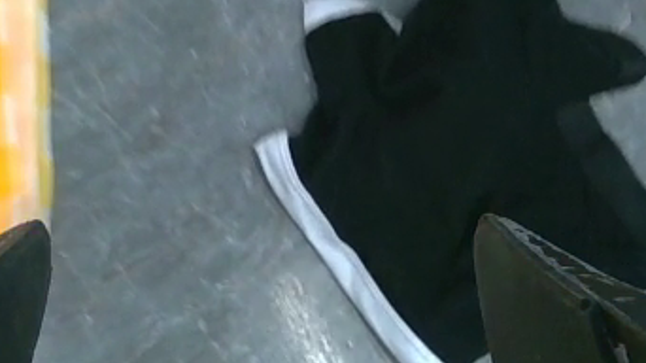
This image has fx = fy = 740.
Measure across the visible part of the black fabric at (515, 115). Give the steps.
Actual size ≈ 18.9 cm
Edge pixels: (342, 237), (624, 40)
Size in pixels = √((624 - 342)² + (237 - 40)²) = 344 px
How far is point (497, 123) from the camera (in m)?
0.366
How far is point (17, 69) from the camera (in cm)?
37.0
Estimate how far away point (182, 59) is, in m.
0.396
